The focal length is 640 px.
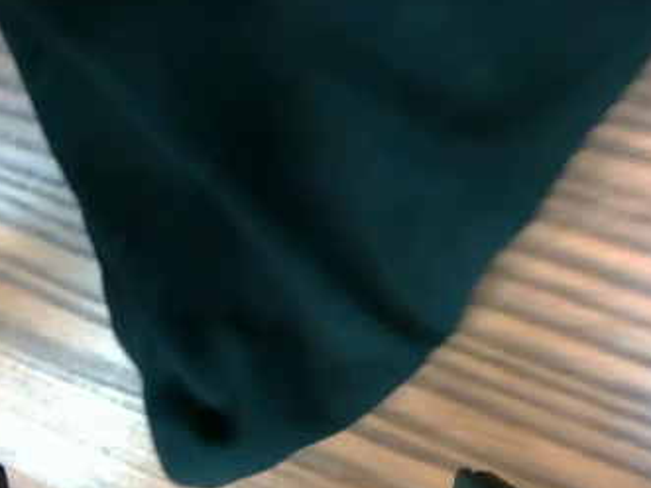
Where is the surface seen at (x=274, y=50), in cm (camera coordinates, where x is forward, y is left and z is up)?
(14.9, 1.2, 4.5)

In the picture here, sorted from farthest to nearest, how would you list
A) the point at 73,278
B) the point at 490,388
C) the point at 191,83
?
1. the point at 73,278
2. the point at 490,388
3. the point at 191,83

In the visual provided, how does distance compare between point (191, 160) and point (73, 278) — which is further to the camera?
point (73, 278)

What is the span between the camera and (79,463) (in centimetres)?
22.6

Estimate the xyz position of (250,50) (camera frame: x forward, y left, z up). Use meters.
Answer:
(0.149, 0.018, 0.045)

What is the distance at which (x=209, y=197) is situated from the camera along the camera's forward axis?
158mm

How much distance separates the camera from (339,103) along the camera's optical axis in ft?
0.49

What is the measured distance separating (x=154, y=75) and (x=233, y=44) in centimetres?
2.0

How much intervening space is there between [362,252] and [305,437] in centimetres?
5.7

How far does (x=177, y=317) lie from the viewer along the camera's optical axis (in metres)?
0.17

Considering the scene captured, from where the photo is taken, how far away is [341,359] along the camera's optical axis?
0.560 ft

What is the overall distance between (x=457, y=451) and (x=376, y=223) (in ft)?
0.23

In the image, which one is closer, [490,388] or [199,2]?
[199,2]

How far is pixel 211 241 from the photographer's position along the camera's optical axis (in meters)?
0.16

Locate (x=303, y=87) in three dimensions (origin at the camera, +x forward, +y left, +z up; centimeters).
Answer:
(15.0, 0.6, 3.6)

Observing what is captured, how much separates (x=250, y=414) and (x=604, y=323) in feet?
0.30

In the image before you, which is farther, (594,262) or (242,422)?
(242,422)

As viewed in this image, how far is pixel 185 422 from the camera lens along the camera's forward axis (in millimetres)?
182

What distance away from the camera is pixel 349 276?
16.0cm

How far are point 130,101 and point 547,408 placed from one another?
13.0 centimetres

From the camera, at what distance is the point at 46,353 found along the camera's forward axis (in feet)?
0.69

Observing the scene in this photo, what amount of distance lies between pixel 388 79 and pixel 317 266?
4.7 centimetres

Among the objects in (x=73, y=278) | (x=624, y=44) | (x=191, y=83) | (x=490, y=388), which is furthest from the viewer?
(x=73, y=278)
